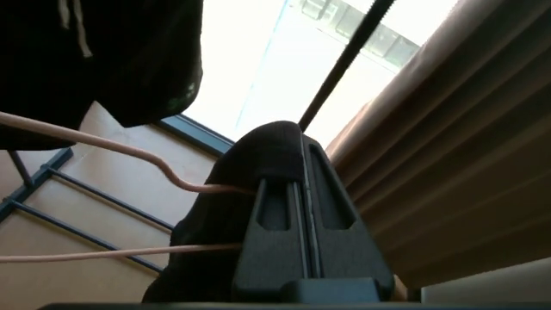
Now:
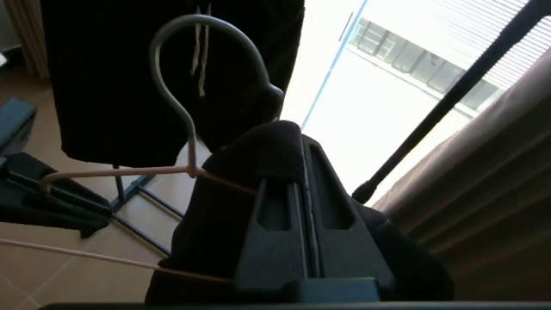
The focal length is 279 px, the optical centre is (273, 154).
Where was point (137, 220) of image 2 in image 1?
[54, 208]
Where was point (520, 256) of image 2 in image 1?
[436, 204]
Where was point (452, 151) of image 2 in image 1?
[375, 111]
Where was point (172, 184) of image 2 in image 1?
[97, 163]
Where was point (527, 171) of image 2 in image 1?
[440, 126]
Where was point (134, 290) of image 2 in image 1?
[56, 285]
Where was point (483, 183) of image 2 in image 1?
[403, 140]
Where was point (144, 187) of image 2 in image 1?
[58, 170]
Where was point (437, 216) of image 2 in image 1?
[365, 175]
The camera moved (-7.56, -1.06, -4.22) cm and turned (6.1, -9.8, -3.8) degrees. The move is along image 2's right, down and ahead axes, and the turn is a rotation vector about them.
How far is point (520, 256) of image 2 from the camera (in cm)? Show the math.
Match in image 1: (436, 204)
Lens distortion: too large to triangulate
Estimated depth ≈ 76.5 cm
